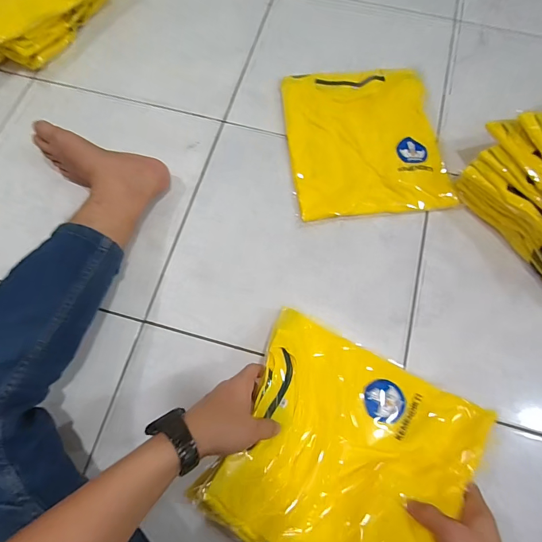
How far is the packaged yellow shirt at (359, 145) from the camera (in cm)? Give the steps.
Opposite edges: (287, 145), (440, 145)
Real span ≈ 27.6 cm
Span in pixels = 440 - 287 = 153 px
Focal length ≈ 360 px
Depth = focal length * real span / span in pixels = 360 * 27.6 / 153 = 64.9 cm
